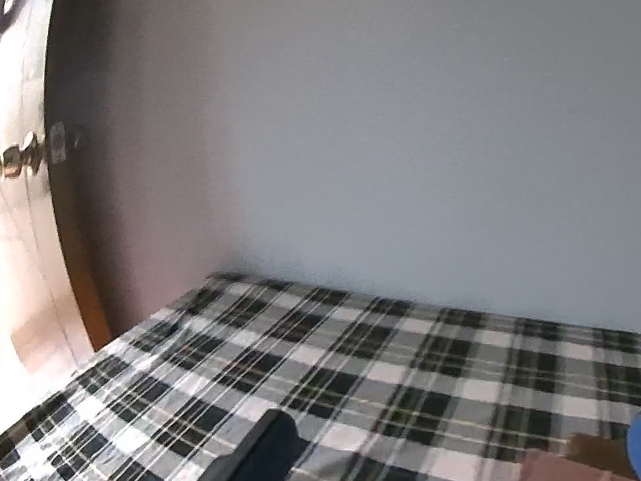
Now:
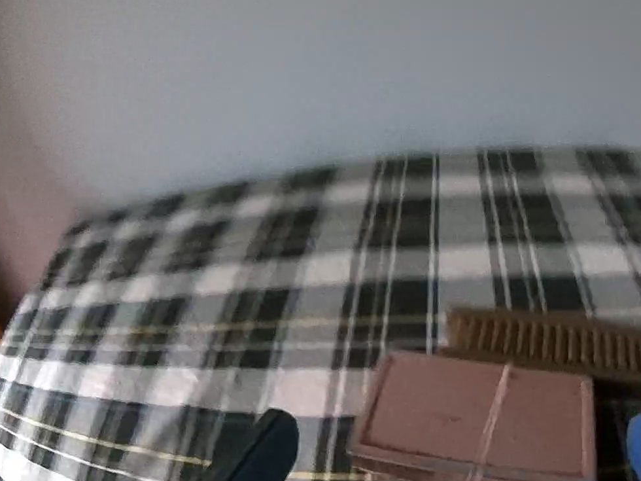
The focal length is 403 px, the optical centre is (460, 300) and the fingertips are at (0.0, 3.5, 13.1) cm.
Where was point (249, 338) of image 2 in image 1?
[415, 421]
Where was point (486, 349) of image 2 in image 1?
[593, 461]
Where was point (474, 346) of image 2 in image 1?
[585, 458]
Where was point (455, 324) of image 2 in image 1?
[574, 442]
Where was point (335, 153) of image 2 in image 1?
[481, 305]
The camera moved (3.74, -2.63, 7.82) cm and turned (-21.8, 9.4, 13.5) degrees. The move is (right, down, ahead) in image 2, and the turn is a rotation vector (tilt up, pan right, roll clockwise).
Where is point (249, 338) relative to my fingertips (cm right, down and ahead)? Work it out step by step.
In image 1: (415, 421)
Lens distortion: too large to triangulate
Depth by eye ≈ 16.8 cm
Right of the camera ≈ -9.8 cm
Down from the camera ≈ 1.7 cm
From the fingertips = (right, down, depth) - fingertips = (-9.8, 1.7, 16.8) - (0.0, 3.5, 13.1) = (-9.8, -1.8, 3.7) cm
Between the fingers? no
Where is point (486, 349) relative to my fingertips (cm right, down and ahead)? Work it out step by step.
In image 1: (593, 461)
Lens distortion: too large to triangulate
Depth by eye ≈ 14.3 cm
Right of the camera = (x - centre x) · depth / focal length = (486 - 460) · 14.3 / 403 = 0.9 cm
Down from the camera = (y - centre y) · depth / focal length = (349 - 300) · 14.3 / 403 = 1.7 cm
From the fingertips = (right, down, depth) - fingertips = (0.9, 1.7, 14.3) - (0.0, 3.5, 13.1) = (0.9, -1.8, 1.2) cm
Between the fingers? no
